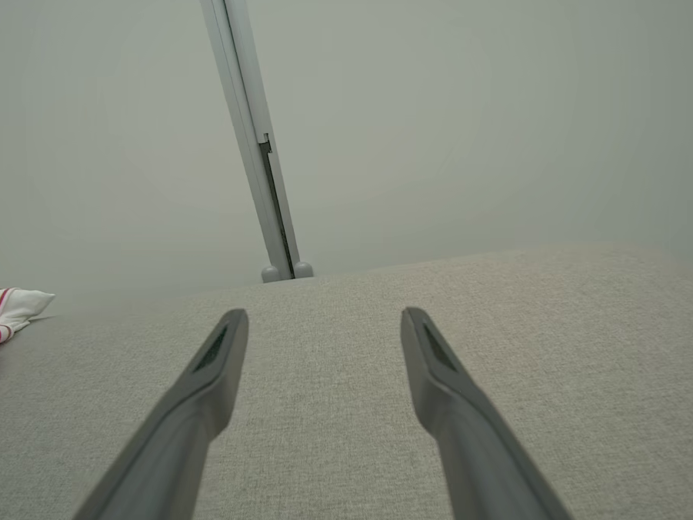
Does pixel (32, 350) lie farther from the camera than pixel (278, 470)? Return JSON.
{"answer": true}
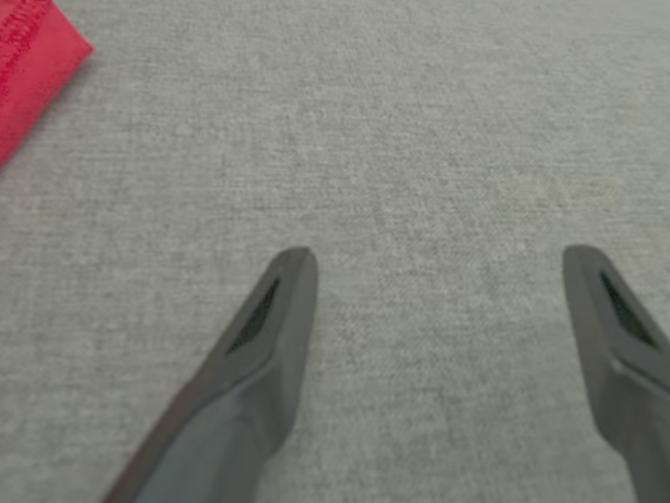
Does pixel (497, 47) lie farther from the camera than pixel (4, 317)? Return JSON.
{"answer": true}
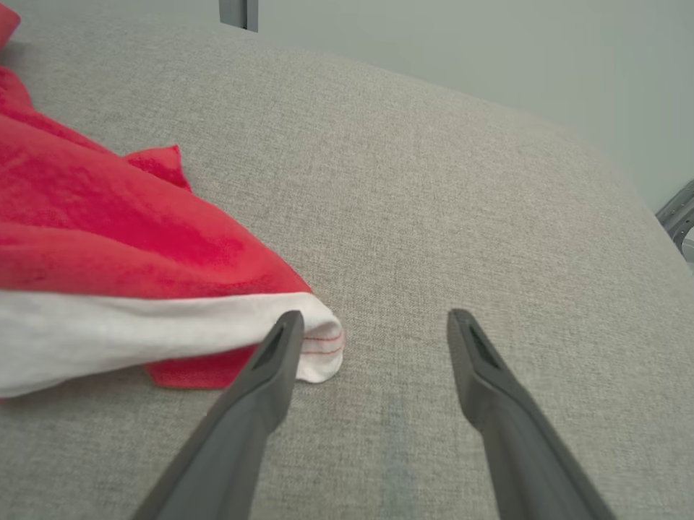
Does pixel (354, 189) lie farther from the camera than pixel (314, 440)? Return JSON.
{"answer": true}
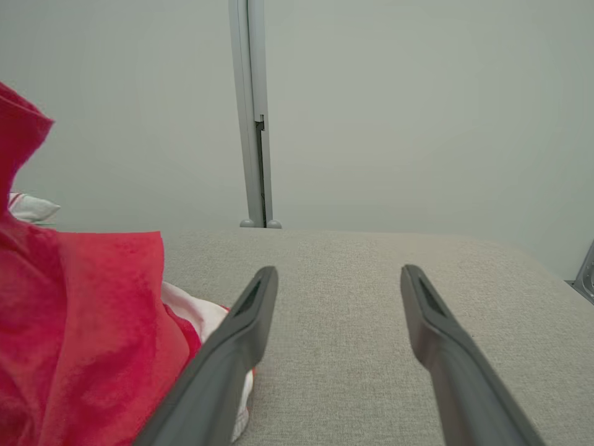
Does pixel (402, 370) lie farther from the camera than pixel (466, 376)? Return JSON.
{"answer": true}
